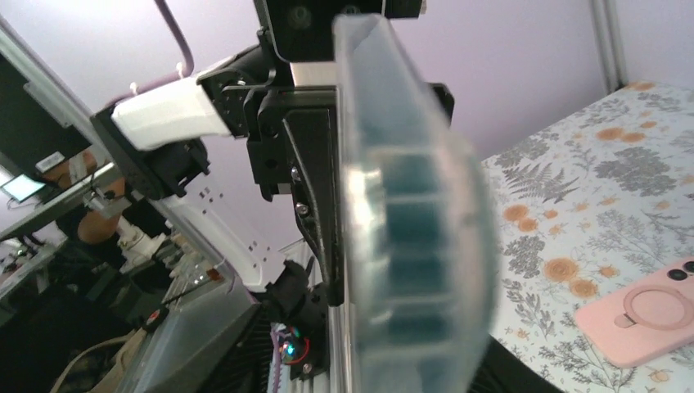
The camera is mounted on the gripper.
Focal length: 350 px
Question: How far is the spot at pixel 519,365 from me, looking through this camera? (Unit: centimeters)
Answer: I'd estimate 6.1 cm.

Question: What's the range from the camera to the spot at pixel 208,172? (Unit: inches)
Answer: 19.0 in, roughly.

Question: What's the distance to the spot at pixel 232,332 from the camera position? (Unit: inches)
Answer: It's 3.0 in away.

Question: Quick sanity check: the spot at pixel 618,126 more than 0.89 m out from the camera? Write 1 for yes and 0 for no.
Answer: 0

